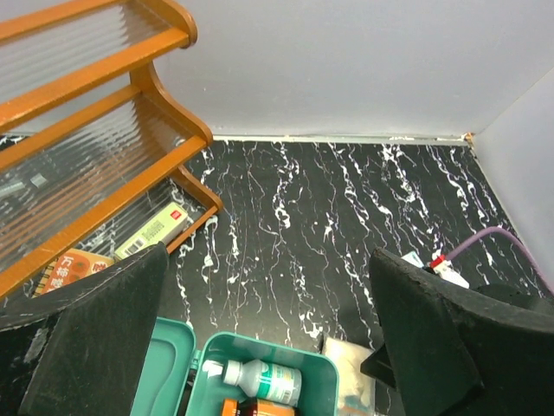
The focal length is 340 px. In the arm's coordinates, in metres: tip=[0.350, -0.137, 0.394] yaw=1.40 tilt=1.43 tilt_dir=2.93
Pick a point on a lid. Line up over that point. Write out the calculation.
Lid: at (234, 368)
Spot straight below the gripper: (206, 351)
Offset right in the image: about 0.045 m
Offset up in the image: about -0.006 m
Image right, in the arm's axes = (cos(yaw), sin(yaw)) = (cos(1.40), sin(1.40)) = (0.170, 0.985)
Image up, in the arm's axes = (-sin(yaw), cos(yaw)) = (-0.985, 0.170)
Move = offset right * image right + offset up * image up = 0.045 * (0.170, 0.985) + (-0.006) * (-0.985, 0.170) = (0.014, 0.043) m
New position = tip + move = (0.350, -0.137) + (0.014, 0.043) = (0.364, -0.094) m
Length of the move = sqrt(0.014^2 + 0.043^2) = 0.045 m
Lined up before moving (within 0.02 m)? 0.045 >= 0.02, so no
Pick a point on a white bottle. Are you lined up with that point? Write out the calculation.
White bottle: at (275, 383)
Spot straight below the gripper: (206, 351)
Offset right in the image: about 0.098 m
Offset up in the image: about -0.023 m
Image right, in the arm's axes = (cos(yaw), sin(yaw)) = (cos(1.40), sin(1.40)) = (0.170, 0.985)
Image up, in the arm's axes = (-sin(yaw), cos(yaw)) = (-0.985, 0.170)
Move = offset right * image right + offset up * image up = 0.098 * (0.170, 0.985) + (-0.023) * (-0.985, 0.170) = (0.039, 0.093) m
New position = tip + move = (0.350, -0.137) + (0.039, 0.093) = (0.389, -0.044) m
Length of the move = sqrt(0.039^2 + 0.093^2) = 0.101 m
Lined up (within 0.02 m)? 0.101 >= 0.02, so no
